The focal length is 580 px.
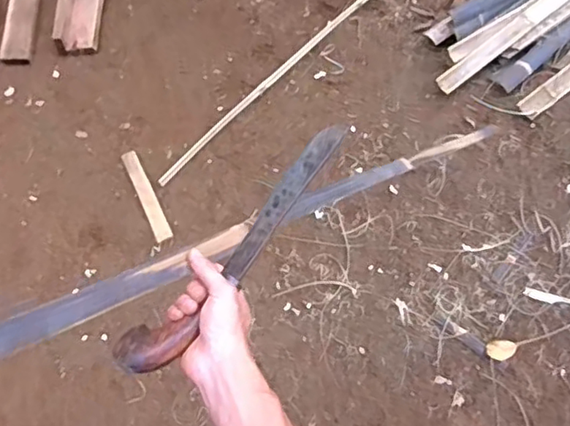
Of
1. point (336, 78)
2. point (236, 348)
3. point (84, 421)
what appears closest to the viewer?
point (236, 348)

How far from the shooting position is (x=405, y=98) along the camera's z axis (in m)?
1.83

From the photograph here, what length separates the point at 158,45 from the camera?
1984mm

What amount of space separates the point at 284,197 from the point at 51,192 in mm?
1267

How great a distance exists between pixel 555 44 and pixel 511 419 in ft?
3.78

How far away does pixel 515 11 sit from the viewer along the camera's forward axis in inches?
73.21

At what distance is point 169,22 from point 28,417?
1330mm

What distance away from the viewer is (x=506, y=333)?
149.5cm

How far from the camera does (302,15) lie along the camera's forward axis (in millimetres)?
2027

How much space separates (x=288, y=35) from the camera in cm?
197.7

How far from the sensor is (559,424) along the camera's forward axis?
4.609 feet

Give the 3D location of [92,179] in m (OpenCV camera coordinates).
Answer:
(-0.579, -0.100, 1.758)

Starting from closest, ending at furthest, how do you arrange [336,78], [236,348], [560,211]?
[236,348] → [560,211] → [336,78]

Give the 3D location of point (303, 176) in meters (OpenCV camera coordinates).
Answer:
(0.022, -0.044, 0.695)

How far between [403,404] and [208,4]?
1.49 meters

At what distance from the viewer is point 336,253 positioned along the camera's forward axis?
163.5cm

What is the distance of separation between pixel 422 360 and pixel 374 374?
128mm

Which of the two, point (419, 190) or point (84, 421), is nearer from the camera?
point (84, 421)

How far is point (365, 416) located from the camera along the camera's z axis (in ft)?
4.70

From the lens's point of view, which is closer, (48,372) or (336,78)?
(48,372)

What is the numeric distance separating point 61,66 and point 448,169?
1.30 m

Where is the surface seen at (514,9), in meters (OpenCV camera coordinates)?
(0.728, -0.647, 1.858)
